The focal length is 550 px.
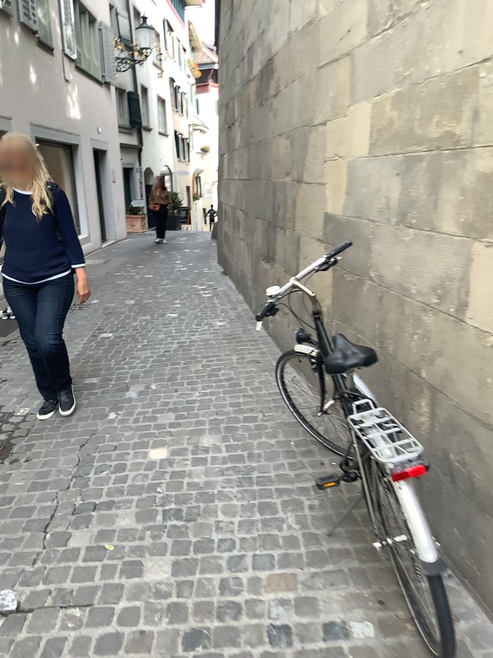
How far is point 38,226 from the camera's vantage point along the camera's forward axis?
10.6 ft

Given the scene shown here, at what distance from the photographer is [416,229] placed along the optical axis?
7.41 feet

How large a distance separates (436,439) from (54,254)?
2.38m

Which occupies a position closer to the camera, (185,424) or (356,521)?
(356,521)

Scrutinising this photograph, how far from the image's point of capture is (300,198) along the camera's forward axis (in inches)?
151

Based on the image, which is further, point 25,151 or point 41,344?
point 41,344

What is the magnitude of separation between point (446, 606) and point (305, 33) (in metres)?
3.45

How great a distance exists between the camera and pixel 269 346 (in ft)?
14.9

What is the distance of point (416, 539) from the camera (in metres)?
1.43

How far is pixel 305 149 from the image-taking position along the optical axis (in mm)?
3703

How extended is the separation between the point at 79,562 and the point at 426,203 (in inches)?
78.0

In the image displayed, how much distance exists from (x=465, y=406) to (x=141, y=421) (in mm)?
2044

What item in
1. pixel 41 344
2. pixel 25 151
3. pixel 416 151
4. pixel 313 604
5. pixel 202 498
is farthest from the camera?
pixel 41 344

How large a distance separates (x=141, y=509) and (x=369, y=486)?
118 centimetres

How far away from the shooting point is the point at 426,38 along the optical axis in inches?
84.4

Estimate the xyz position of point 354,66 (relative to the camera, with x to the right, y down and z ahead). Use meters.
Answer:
(0.57, -1.32, 2.86)

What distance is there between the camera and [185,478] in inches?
108

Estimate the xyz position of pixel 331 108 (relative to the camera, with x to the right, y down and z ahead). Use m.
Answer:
(0.50, -1.24, 3.19)

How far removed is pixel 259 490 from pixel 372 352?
3.65 feet

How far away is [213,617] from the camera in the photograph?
1.90 metres

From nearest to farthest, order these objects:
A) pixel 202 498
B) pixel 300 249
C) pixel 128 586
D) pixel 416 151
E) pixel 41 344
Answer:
pixel 128 586 < pixel 416 151 < pixel 202 498 < pixel 41 344 < pixel 300 249

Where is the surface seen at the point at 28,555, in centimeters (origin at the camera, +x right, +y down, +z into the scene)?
(-89, 96, 227)

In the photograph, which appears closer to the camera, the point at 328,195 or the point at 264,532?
the point at 264,532
